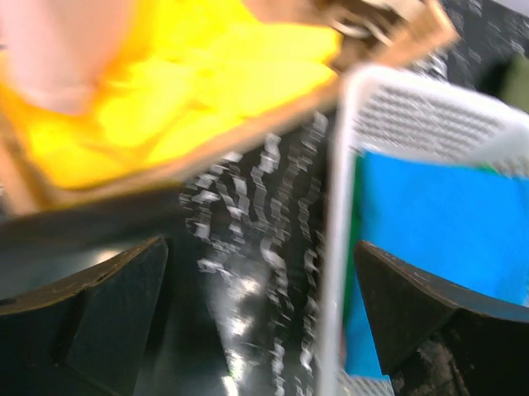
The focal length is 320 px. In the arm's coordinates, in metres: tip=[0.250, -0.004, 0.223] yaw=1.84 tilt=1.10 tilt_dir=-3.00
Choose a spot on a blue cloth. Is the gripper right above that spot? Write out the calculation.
Blue cloth: at (455, 222)
Where the gripper would land: (211, 258)
Gap right in the image ≈ 0.236 m
Gap up in the image ≈ 0.040 m
Image right, in the arm's axes = (cos(yaw), sin(yaw)) = (cos(1.84), sin(1.84)) = (-0.266, 0.964)
Image up, in the arm's axes = (-sin(yaw), cos(yaw)) = (-0.964, -0.266)
Move = gap right × image right + gap up × image up = 0.236 × (-0.266, 0.964) + 0.040 × (-0.964, -0.266) = (-0.101, 0.217) m
Target = tip + move = (0.250, -0.004) + (-0.101, 0.217) = (0.149, 0.213) m
Length of the move = √((-0.101)² + 0.217²) = 0.239 m
Lined up (within 0.02 m)? 0.239 ≥ 0.02, so no
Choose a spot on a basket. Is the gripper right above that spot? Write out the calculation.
Basket: at (405, 115)
Where the gripper would land: (211, 258)
Gap right in the image ≈ 0.218 m
Gap up in the image ≈ 0.175 m
Image right, in the arm's axes = (cos(yaw), sin(yaw)) = (cos(1.84), sin(1.84)) = (-0.266, 0.964)
Image up, in the arm's axes = (-sin(yaw), cos(yaw)) = (-0.964, -0.266)
Move = gap right × image right + gap up × image up = 0.218 × (-0.266, 0.964) + 0.175 × (-0.964, -0.266) = (-0.227, 0.164) m
Target = tip + move = (0.250, -0.004) + (-0.227, 0.164) = (0.023, 0.160) m
Length of the move = √((-0.227)² + 0.164²) = 0.280 m
Lined up (within 0.02 m)? 0.280 ≥ 0.02, so no
